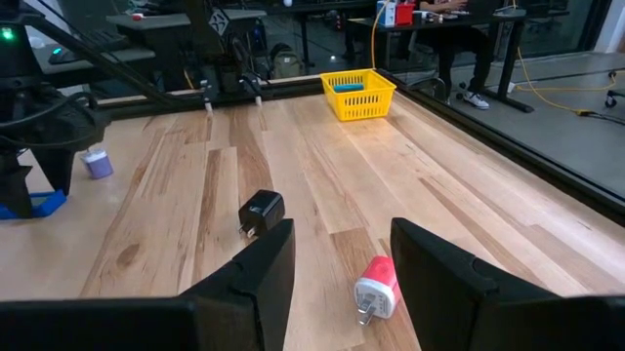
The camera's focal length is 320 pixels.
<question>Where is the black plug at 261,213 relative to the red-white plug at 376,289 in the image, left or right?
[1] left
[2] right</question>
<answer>[1] left</answer>
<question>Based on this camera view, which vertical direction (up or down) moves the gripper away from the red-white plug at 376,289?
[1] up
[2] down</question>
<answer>[1] up</answer>
